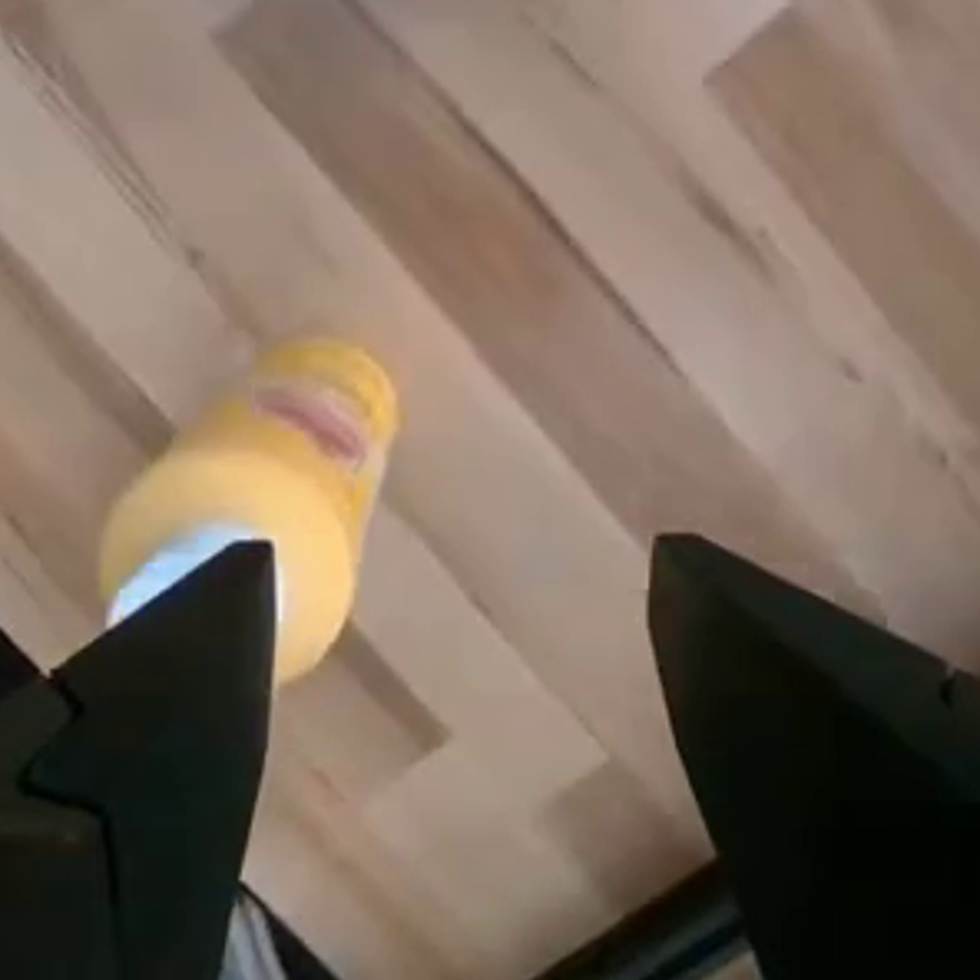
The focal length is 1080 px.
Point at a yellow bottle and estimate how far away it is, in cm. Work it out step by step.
Pixel: (273, 468)
Edge pixels: (161, 460), (361, 530)
Span in pixels = √((361 − 161)² + (530 − 460)²) = 212 px
True span ≈ 4.0 cm
Depth = focal length × true span ÷ span in pixels = 1080 × 4.0 ÷ 212 = 20.4 cm
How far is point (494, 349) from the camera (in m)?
0.33
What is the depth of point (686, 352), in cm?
32.2
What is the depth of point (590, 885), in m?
0.36
